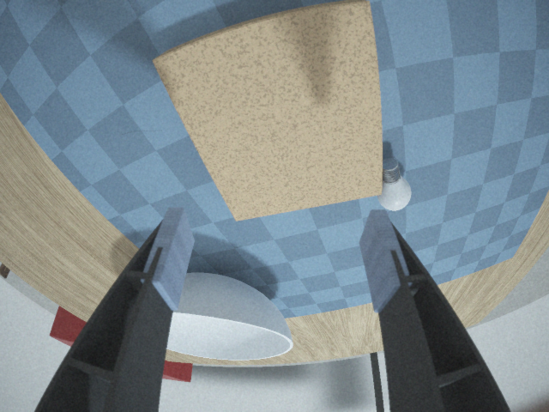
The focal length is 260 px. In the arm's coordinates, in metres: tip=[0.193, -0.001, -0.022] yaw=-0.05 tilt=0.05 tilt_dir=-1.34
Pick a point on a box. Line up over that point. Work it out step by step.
Box: pixel (284, 107)
Spot straight below the gripper: (276, 139)
Error right in the image ≈ 0.004 m
Error up in the image ≈ 0.017 m
Image right, in the arm's axes = (cos(yaw), sin(yaw)) = (cos(-0.05), sin(-0.05)) = (0.999, -0.050)
Image up, in the arm's axes = (-sin(yaw), cos(yaw)) = (0.050, 0.999)
Move = error right × image right + error up × image up = 0.004 × (0.999, -0.050) + 0.017 × (0.050, 0.999) = (0.005, 0.017) m
Target = tip + move = (0.193, -0.001) + (0.005, 0.017) = (0.198, 0.016) m
Distance to move = √(0.005² + 0.017²) = 0.018 m
Lined up to begin with (within 0.02 m)? 0.018 < 0.02, so yes
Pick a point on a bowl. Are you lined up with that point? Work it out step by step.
Bowl: pixel (224, 334)
Spot straight below the gripper: (276, 139)
Error right in the image ≈ -0.069 m
Error up in the image ≈ -0.289 m
Image right, in the arm's axes = (cos(yaw), sin(yaw)) = (cos(-0.05), sin(-0.05)) = (0.999, -0.050)
Image up, in the arm's axes = (-sin(yaw), cos(yaw)) = (0.050, 0.999)
Move = error right × image right + error up × image up = -0.069 × (0.999, -0.050) + (-0.289) × (0.050, 0.999) = (-0.083, -0.285) m
Target = tip + move = (0.193, -0.001) + (-0.083, -0.285) = (0.110, -0.286) m
Distance to move = √((-0.083)² + (-0.285)²) = 0.297 m
Lined up (within 0.02 m)? 0.297 ≥ 0.02, so no
